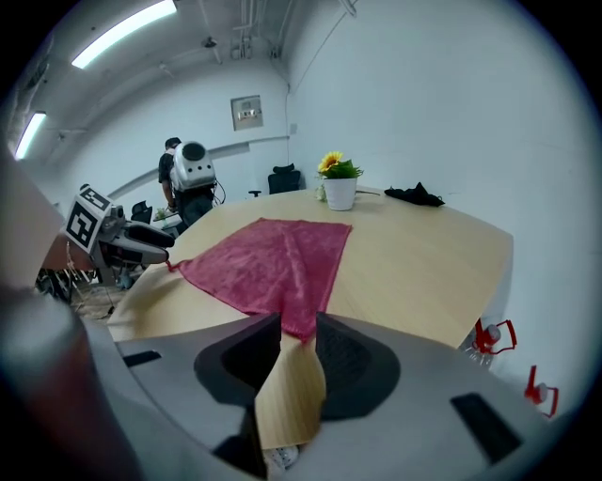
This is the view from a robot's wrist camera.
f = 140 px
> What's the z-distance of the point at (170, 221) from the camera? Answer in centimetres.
175 centimetres
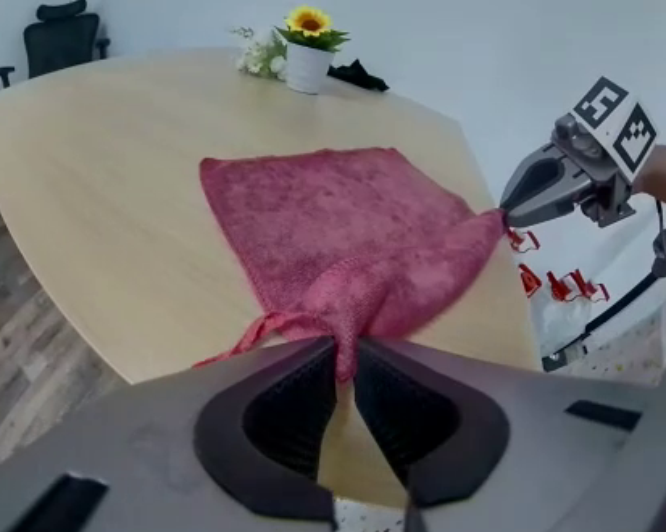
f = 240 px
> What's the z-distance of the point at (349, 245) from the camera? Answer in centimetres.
18 centimetres
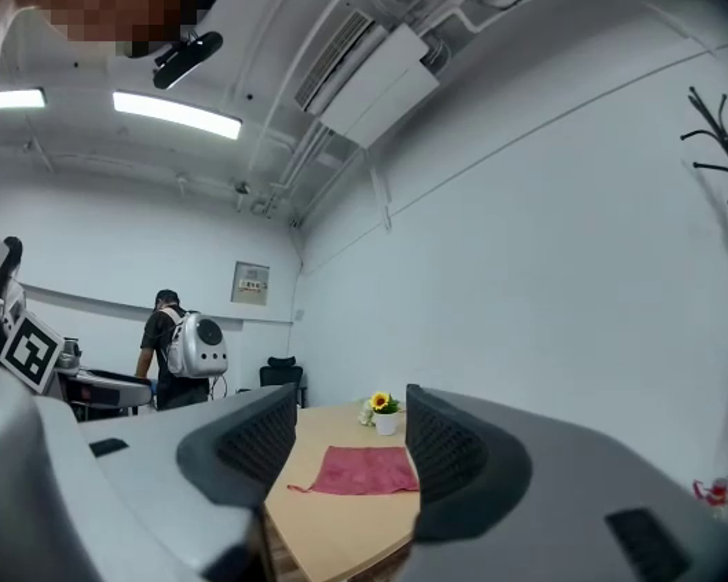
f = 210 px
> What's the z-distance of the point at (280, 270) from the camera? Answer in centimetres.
270 centimetres
